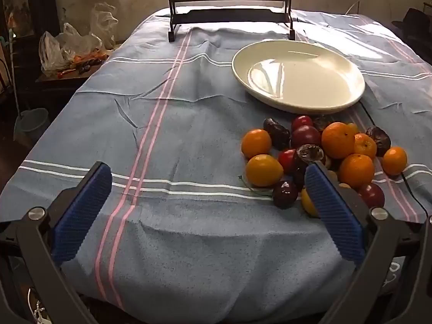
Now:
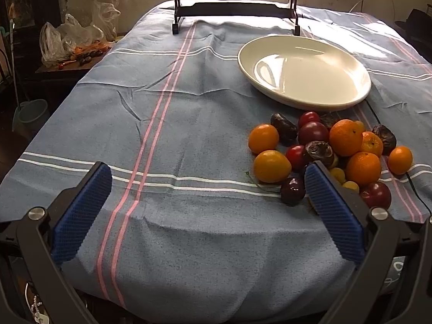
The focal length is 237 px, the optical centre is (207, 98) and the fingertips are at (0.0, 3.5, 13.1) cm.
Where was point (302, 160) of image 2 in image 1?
[293, 163]
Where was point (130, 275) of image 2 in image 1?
[127, 277]
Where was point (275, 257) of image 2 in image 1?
[267, 259]
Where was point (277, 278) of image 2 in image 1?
[268, 279]
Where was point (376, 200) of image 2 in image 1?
[369, 202]
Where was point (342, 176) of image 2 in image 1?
[335, 178]
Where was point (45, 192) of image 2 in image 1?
[45, 198]
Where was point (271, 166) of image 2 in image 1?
[263, 170]
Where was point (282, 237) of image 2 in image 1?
[274, 239]
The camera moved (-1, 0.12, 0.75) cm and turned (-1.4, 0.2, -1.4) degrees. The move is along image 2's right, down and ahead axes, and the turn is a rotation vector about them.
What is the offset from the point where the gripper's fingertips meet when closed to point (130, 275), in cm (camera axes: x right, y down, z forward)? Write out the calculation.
In image 1: (127, 277)
Lens distortion: too large to triangulate
Depth by eye ≈ 15.2 cm
Right of the camera ≈ -6.6 cm
Down from the camera ≈ 15.2 cm
Offset = (right, down, depth) - fingertips = (-6.6, 15.2, 15.2) - (0.0, 3.5, 13.1) = (-6.6, 11.7, 2.1) cm
Between the fingers? no
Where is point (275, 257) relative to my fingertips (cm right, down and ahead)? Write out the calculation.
In image 1: (267, 259)
Lens distortion: too large to triangulate
Depth by eye ≈ 15.9 cm
Right of the camera ≈ 5.7 cm
Down from the camera ≈ 13.3 cm
Offset = (right, down, depth) - fingertips = (5.7, 13.3, 15.9) - (0.0, 3.5, 13.1) = (5.7, 9.8, 2.8) cm
Between the fingers? no
